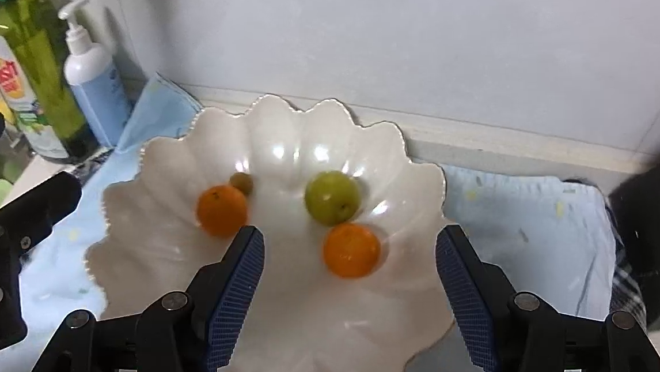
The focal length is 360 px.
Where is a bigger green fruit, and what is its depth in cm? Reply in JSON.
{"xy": [332, 195], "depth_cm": 29.1}
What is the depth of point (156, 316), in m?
0.066
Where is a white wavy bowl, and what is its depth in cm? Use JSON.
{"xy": [155, 258], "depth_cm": 26.2}
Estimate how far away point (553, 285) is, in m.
0.263
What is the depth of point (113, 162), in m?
0.349
